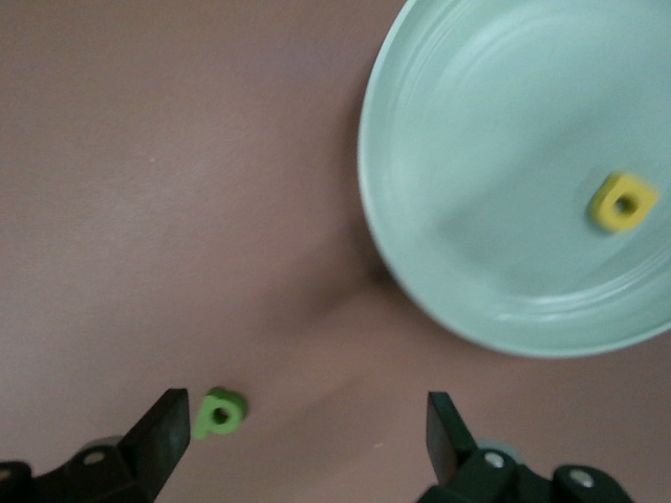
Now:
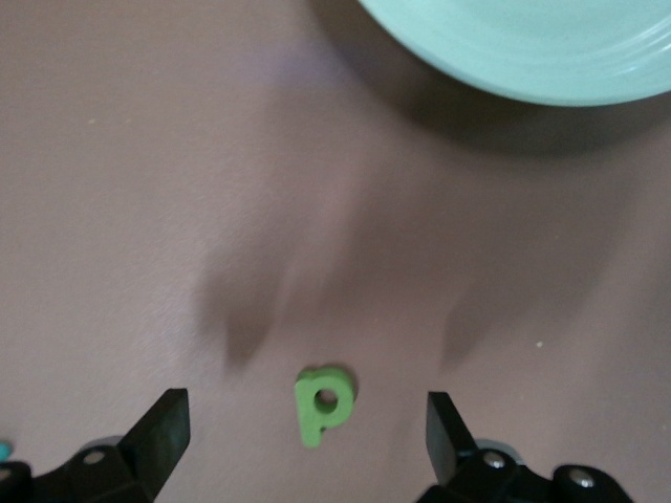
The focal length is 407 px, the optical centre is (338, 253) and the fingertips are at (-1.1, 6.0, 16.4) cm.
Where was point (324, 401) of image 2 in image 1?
[219, 414]
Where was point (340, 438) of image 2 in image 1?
[218, 440]
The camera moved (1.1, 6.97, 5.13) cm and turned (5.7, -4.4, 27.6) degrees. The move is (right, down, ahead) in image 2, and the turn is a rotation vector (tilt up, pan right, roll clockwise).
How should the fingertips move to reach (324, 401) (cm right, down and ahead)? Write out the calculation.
In image 1: (219, 414)
Lens distortion: small
Without the rotation = (219, 414) rotated by (-5.7, 4.4, -27.6) degrees = (347, 491)
Disparity in y = 491 − 401 = 90 px
Pixels from centre = 491 − 253 = 238 px
Depth = (focal length × move down − pixels from centre × move ahead) ÷ disparity = (407 × 6.97 − 238 × 5.13) ÷ 90 = (2836.79 − 1220.94) ÷ 90 = 1615.85 ÷ 90 = 18.0 cm
Right of the camera = (x − centre x) × depth ÷ focal length = (324 − 338) × 18.0 ÷ 407 = -0.6 cm
Down from the camera = (y − centre y) × depth ÷ focal length = (401 − 253) × 18.0 ÷ 407 = 6.5 cm
From the fingertips = (right, down, depth) − fingertips = (-0.6, 6.5, 18.0) − (-1.1, 6.0, 16.4) = (0.5, 0.5, 1.6) cm
If I closed now, would that point be between the fingertips? no
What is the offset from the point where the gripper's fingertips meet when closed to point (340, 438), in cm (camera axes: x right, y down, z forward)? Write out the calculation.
In image 1: (218, 440)
Lens distortion: small
Without the rotation = (218, 440) rotated by (-5.7, 4.4, -27.6) degrees = (358, 517)
Disparity in y = 517 − 438 = 79 px
Pixels from centre = 517 − 253 = 264 px
Depth = (focal length × move down − pixels from centre × move ahead) ÷ disparity = (407 × 6.97 − 264 × 5.13) ÷ 79 = (2836.79 − 1354.32) ÷ 79 = 1482.47 ÷ 79 = 18.8 cm
Right of the camera = (x − centre x) × depth ÷ focal length = (340 − 338) × 18.8 ÷ 407 = 0.1 cm
Down from the camera = (y − centre y) × depth ÷ focal length = (438 − 253) × 18.8 ÷ 407 = 8.5 cm
From the fingertips = (right, down, depth) − fingertips = (0.1, 8.5, 18.8) − (-1.1, 6.0, 16.4) = (1.2, 2.5, 2.4) cm
If I closed now, would that point be between the fingertips? no
